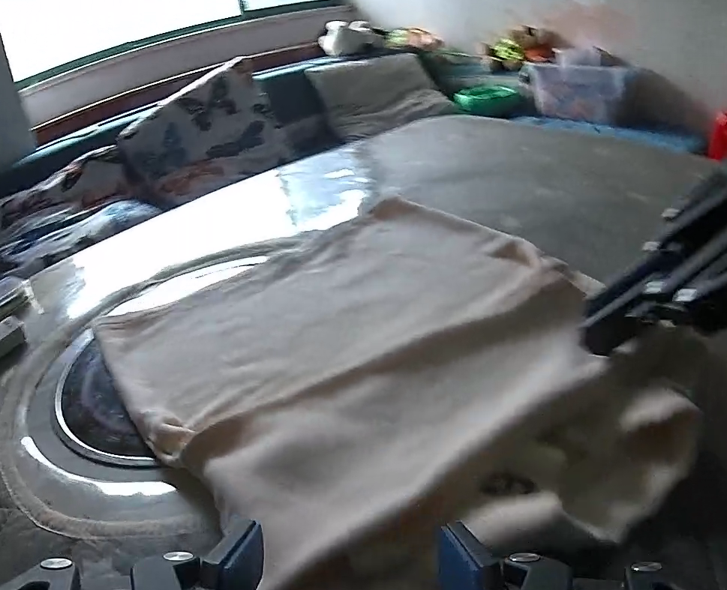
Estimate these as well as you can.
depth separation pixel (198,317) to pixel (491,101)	6 feet
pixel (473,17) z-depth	8 feet
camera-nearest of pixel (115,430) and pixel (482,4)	pixel (115,430)
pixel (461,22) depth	9 feet
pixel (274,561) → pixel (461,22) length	10 feet
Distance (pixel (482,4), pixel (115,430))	9 feet
